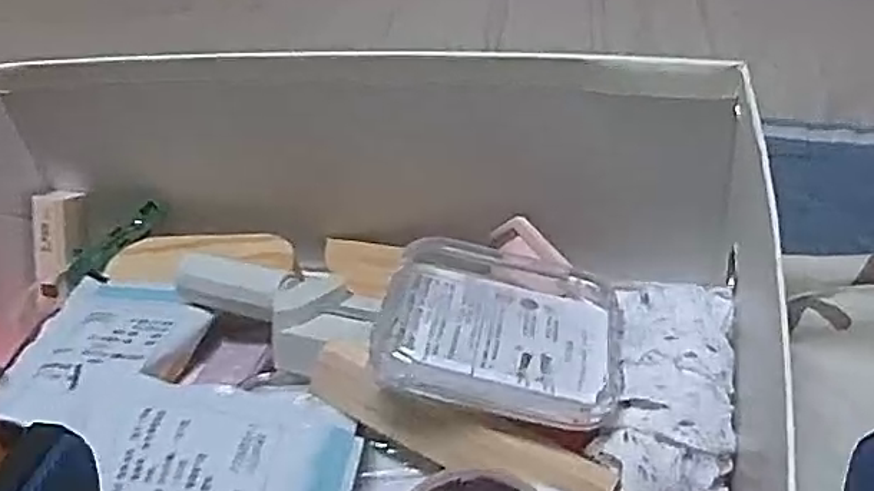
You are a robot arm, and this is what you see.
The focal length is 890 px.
**Is the plastic case located at (472, 328) more than 15 centimeters wide, edge to edge? True or false?**
False.

**Guess how far the white box located at (639, 166) is from the lens.**
Approximately 30.8 centimeters.

